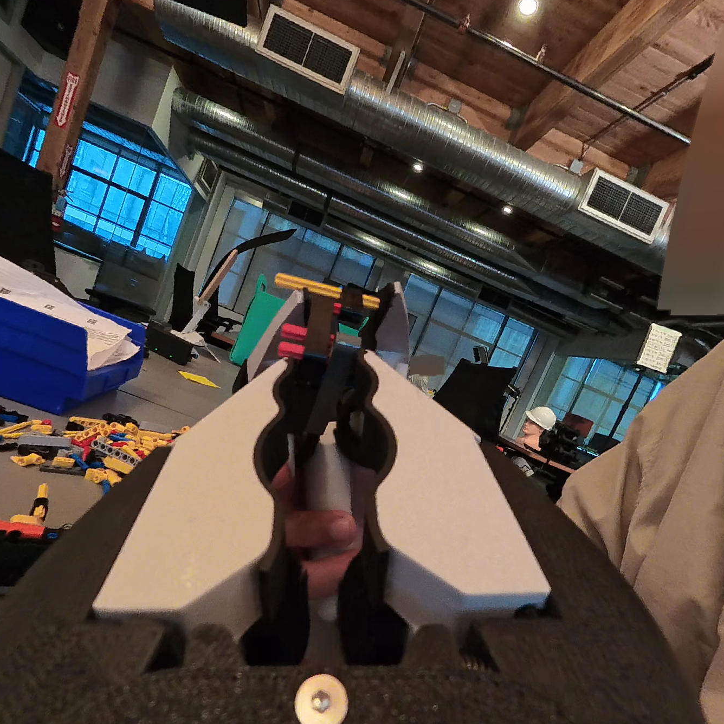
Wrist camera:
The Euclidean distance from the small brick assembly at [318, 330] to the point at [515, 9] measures 3.978 m.
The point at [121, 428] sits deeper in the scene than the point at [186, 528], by 0.342 m.
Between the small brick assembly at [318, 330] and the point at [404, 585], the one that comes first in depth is the point at [404, 585].
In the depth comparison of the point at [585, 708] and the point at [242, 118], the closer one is the point at [585, 708].
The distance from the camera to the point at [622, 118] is 3.742 m.
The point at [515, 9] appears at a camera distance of 3.222 m.
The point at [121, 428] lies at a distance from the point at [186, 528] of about 0.404 m.
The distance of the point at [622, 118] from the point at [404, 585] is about 4.582 m.
